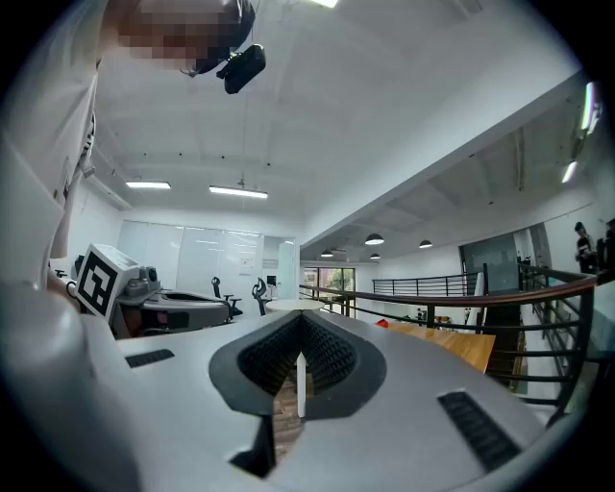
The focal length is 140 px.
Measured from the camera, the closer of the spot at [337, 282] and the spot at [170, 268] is the spot at [170, 268].
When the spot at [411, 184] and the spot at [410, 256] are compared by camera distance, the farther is the spot at [410, 256].
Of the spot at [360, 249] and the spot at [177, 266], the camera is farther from the spot at [360, 249].
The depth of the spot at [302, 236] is 430 centimeters.
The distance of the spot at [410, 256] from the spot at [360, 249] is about 262 centimeters.
